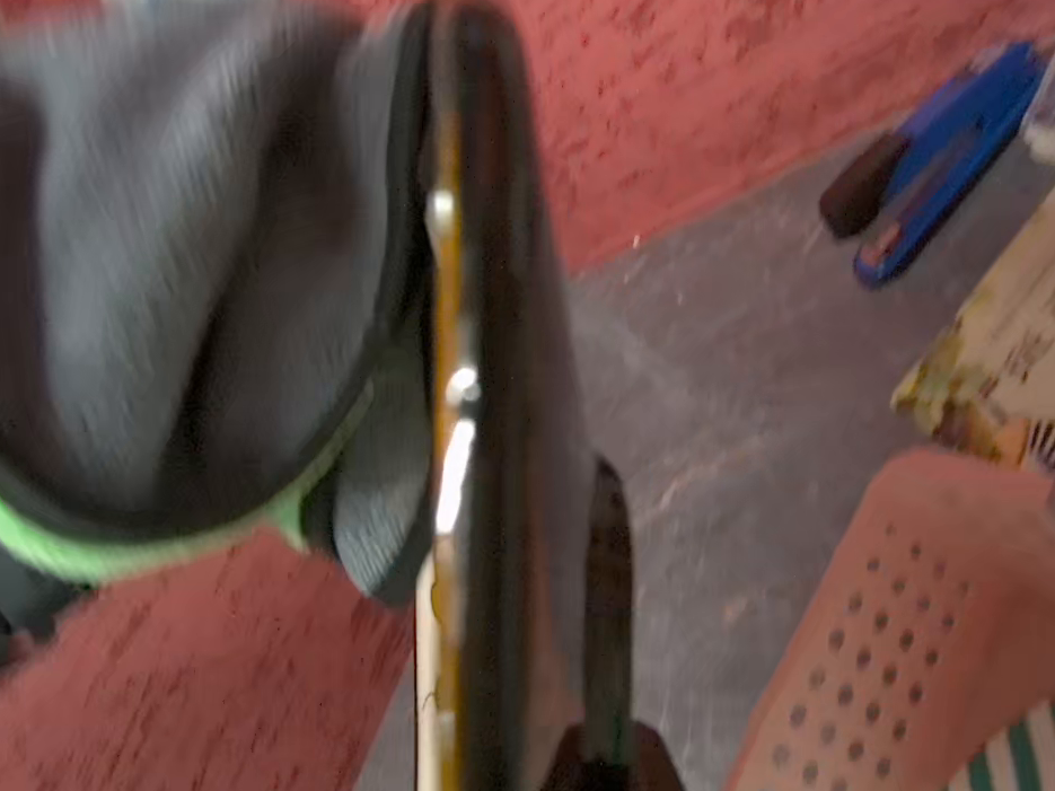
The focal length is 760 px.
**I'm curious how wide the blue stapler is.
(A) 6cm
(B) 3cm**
A

